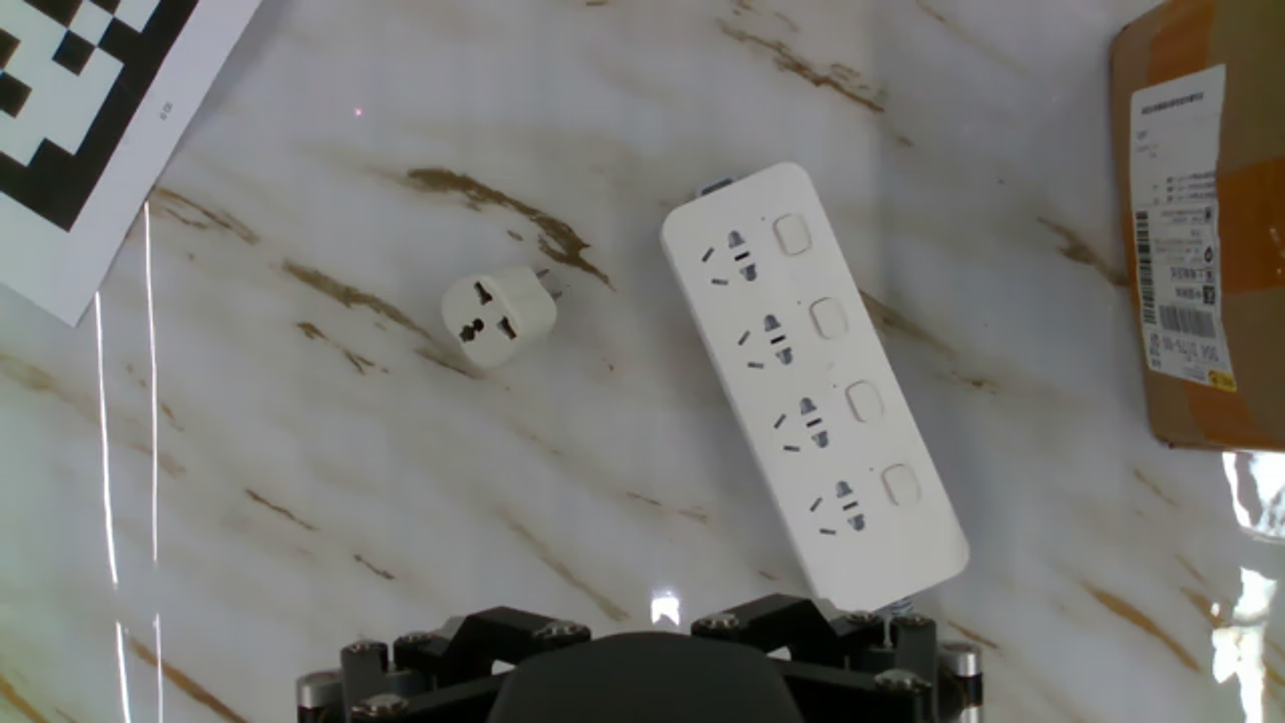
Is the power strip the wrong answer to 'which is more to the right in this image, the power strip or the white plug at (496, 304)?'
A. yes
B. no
B
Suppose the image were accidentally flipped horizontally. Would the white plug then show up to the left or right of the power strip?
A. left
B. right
B
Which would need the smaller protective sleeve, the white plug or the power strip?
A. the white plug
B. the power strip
A
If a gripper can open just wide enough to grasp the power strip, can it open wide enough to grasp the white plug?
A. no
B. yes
B
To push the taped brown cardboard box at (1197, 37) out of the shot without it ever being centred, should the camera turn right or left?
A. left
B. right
A
